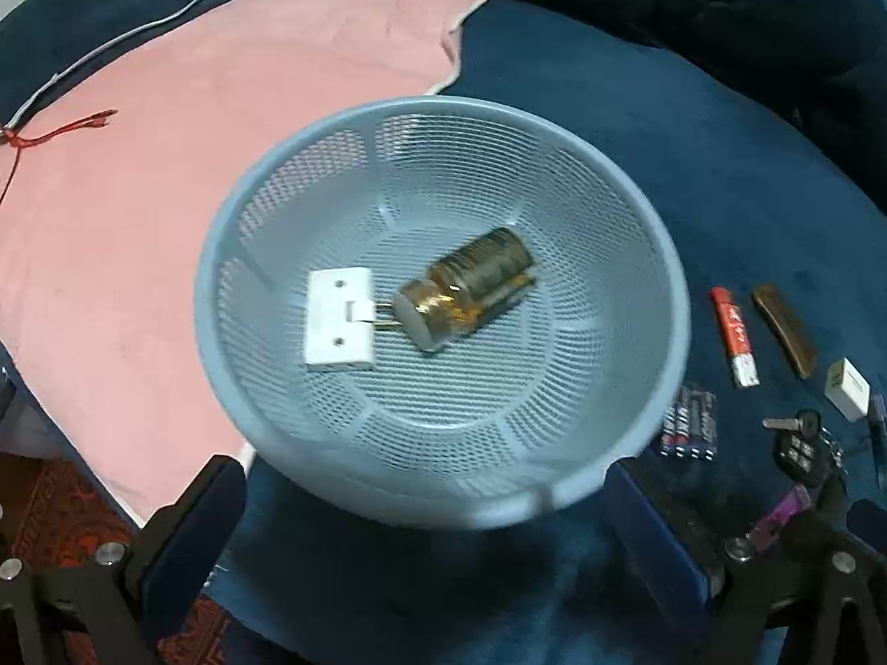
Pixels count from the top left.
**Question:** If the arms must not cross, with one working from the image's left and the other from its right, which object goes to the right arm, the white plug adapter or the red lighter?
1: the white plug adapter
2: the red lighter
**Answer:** 2

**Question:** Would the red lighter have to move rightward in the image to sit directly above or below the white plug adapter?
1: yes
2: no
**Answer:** 2

